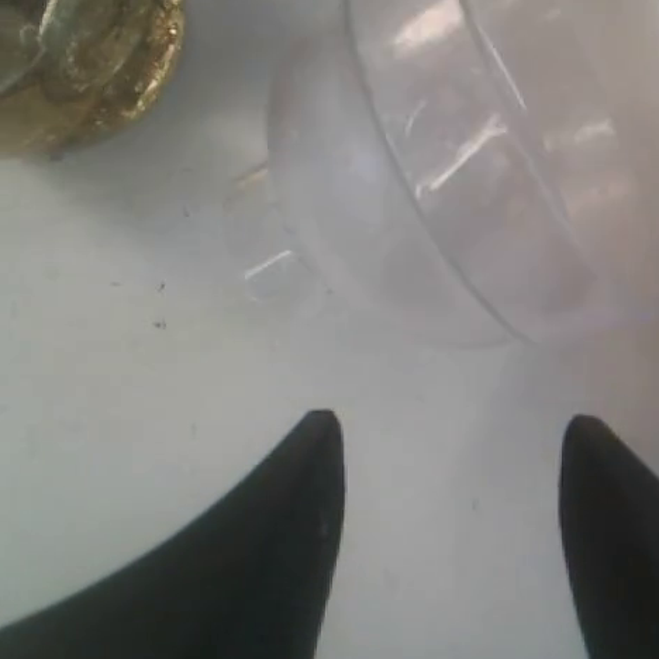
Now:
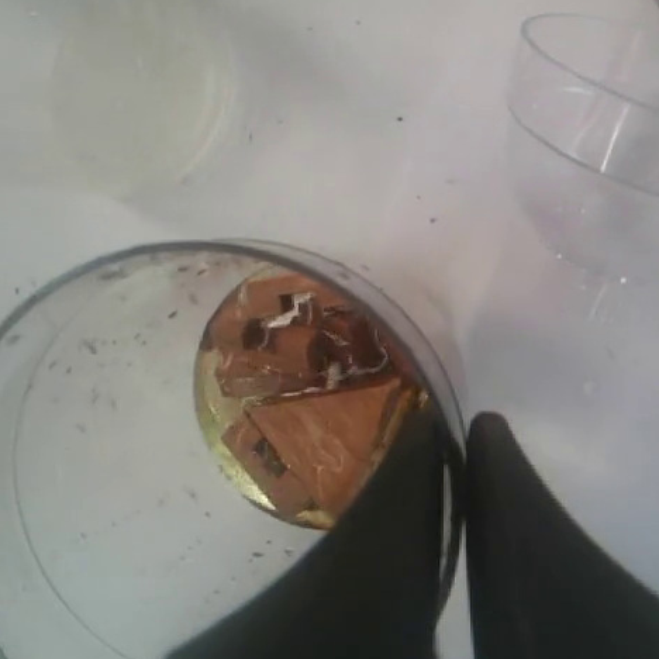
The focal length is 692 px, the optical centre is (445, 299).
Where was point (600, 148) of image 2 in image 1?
out of view
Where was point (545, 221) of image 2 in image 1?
out of view
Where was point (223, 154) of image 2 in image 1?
out of view
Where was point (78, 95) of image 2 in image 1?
out of view
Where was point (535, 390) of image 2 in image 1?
[238, 119]
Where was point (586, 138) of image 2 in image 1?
out of view
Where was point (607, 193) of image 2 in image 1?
out of view
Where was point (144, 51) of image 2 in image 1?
out of view
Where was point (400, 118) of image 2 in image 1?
out of view
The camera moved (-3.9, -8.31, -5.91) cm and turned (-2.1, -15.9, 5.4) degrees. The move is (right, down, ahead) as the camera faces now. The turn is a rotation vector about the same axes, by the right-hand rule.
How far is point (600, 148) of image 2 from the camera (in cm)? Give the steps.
Match in image 1: out of view, so can't triangulate
Depth ≈ 23.8 cm
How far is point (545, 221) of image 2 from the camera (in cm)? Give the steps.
Match in image 1: out of view, so can't triangulate
Depth ≈ 24.3 cm
